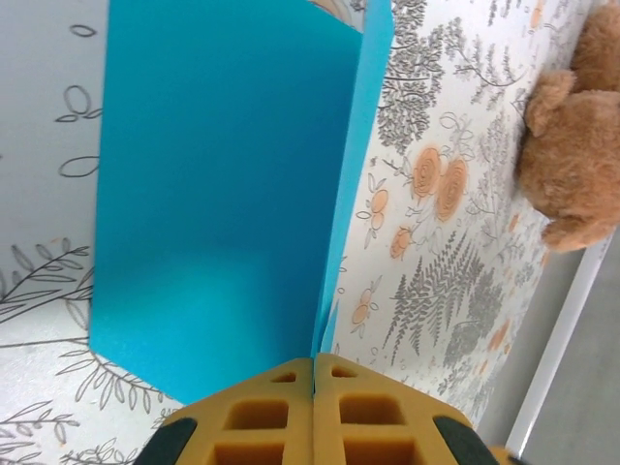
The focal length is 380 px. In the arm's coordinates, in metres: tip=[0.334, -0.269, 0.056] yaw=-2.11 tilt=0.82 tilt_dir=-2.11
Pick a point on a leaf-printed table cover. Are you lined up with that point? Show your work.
Leaf-printed table cover: at (444, 259)
Where the gripper would land, going straight down: (208, 301)
Gap right in the image ≈ 0.179 m
Gap up in the image ≈ -0.060 m (measured in the arm's xy plane; from this camera angle, the point appears above the landing spot)
Image right, in the arm's axes = (cos(yaw), sin(yaw)) = (cos(-2.11), sin(-2.11)) = (-0.513, -0.858)
Image up, in the arm's axes = (-sin(yaw), cos(yaw)) = (0.858, -0.513)
Move = gap right × image right + gap up × image up = 0.179 × (-0.513, -0.858) + (-0.060) × (0.858, -0.513) = (-0.143, -0.123) m
Goal = tip + move = (0.334, -0.269) + (-0.143, -0.123) = (0.191, -0.392) m
Distance to move = √((-0.143)² + (-0.123)²) = 0.189 m
Lined up (within 0.02 m)? 0.189 ≥ 0.02, so no
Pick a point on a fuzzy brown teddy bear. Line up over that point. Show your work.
Fuzzy brown teddy bear: at (569, 162)
Where the gripper would land, going straight down: (208, 301)
Gap right in the image ≈ 0.269 m
Gap up in the image ≈ -0.004 m
Image right, in the arm's axes = (cos(yaw), sin(yaw)) = (cos(-2.11), sin(-2.11)) = (-0.513, -0.858)
Image up, in the arm's axes = (-sin(yaw), cos(yaw)) = (0.858, -0.513)
Move = gap right × image right + gap up × image up = 0.269 × (-0.513, -0.858) + (-0.004) × (0.858, -0.513) = (-0.141, -0.229) m
Goal = tip + move = (0.334, -0.269) + (-0.141, -0.229) = (0.193, -0.498) m
Distance to move = √((-0.141)² + (-0.229)²) = 0.269 m
Lined up to begin with (within 0.02 m)? 0.269 ≥ 0.02, so no
